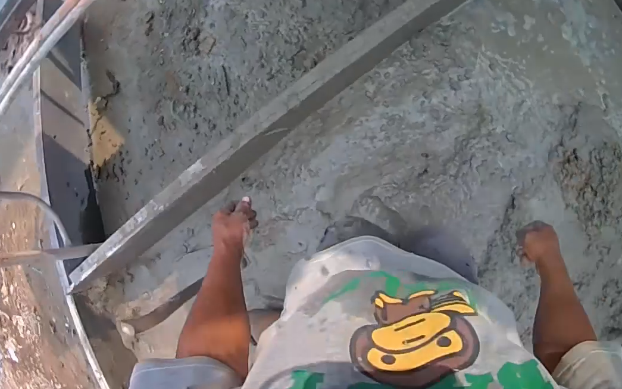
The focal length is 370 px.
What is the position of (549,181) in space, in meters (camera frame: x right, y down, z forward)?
(0.735, -0.020, 0.966)

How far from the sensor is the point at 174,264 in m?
1.283

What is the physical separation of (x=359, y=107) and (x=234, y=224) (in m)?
0.695

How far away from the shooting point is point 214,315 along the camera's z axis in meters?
0.413

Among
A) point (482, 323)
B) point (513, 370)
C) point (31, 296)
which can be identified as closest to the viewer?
point (513, 370)

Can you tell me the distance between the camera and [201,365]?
32.8 centimetres

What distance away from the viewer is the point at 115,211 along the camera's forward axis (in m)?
1.403

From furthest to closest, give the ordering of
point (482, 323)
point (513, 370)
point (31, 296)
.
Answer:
1. point (31, 296)
2. point (482, 323)
3. point (513, 370)

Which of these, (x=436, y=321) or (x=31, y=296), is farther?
(x=31, y=296)

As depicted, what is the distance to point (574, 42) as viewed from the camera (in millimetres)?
898

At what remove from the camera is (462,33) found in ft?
3.240

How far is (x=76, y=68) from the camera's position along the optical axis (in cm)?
135.7

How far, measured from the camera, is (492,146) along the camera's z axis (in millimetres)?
1040

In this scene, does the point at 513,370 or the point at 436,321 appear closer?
the point at 513,370

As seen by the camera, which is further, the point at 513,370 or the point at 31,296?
the point at 31,296

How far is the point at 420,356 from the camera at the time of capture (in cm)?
25.5

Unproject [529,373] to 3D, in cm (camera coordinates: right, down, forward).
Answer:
(15.3, 13.6, 21.0)

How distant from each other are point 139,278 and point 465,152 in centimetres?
126.0

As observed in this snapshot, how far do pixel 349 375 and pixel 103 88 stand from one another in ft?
5.184

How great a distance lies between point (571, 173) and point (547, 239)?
0.631 m

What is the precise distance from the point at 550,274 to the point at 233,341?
0.449m

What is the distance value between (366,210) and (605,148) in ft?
2.719

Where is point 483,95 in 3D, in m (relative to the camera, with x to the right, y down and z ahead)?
(0.530, -0.295, 1.014)
